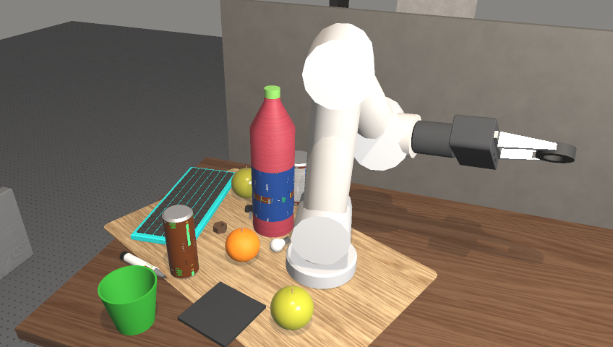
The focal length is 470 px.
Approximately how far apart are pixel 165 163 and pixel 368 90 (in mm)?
2374

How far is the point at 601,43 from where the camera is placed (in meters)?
1.027

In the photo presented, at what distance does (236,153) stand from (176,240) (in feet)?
2.182

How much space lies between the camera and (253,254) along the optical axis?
89.3 cm

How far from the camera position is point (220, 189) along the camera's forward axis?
1114mm

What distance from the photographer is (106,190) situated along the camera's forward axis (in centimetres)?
256.1

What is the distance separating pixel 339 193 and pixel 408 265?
0.243 metres

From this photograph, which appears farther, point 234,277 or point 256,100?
point 256,100

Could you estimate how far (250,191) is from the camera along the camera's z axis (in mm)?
1080

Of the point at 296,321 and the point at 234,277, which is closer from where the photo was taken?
the point at 296,321

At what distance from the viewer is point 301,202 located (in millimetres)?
870

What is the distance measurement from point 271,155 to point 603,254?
71.1 cm

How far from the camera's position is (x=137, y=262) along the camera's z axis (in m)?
0.882

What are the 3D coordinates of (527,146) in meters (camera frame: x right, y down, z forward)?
(0.343, -0.042, 0.730)

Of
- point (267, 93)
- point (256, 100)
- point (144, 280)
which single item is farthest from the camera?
point (256, 100)

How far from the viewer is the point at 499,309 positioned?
82.4 cm

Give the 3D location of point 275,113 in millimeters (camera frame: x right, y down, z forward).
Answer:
(-57, -111, 872)

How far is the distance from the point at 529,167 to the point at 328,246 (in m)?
0.672

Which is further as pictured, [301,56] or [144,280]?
[301,56]

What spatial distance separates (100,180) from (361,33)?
7.599 feet

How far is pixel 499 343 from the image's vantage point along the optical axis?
75.9 cm

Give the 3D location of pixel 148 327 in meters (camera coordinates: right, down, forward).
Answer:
(-0.257, 0.251, 0.766)

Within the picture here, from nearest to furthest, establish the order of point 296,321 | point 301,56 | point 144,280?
point 296,321 → point 144,280 → point 301,56
